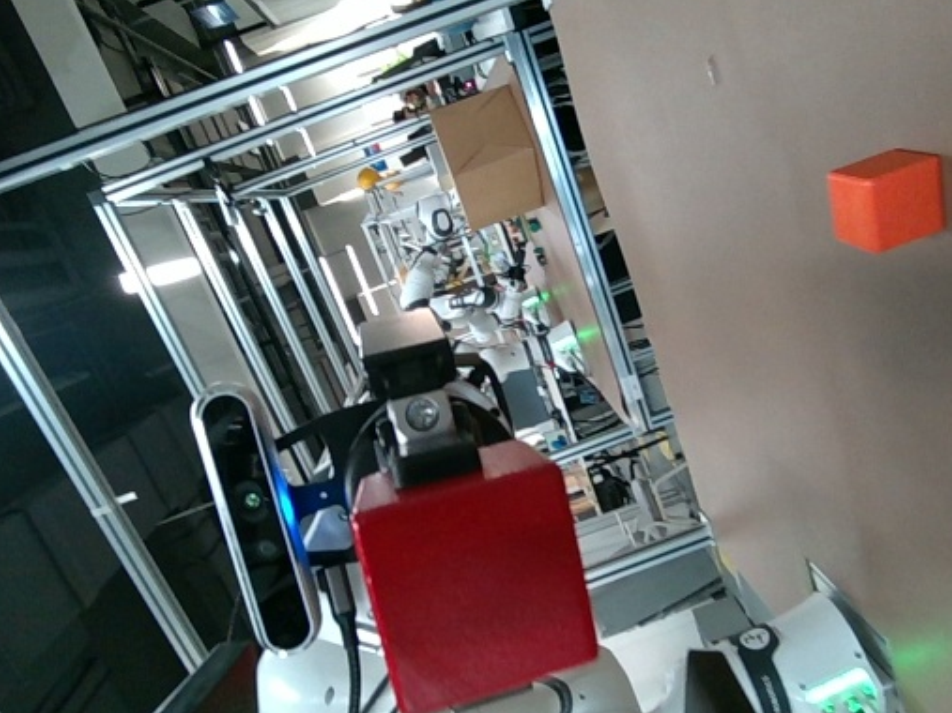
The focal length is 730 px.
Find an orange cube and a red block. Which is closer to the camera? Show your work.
Orange cube: pixel (885, 197), depth ≈ 45.0 cm
Red block: pixel (472, 563), depth ≈ 15.0 cm
Compare the depths: 15.0 < 45.0
Closer: red block
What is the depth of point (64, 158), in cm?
136.5
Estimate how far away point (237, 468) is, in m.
0.28
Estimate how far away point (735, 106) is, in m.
0.71
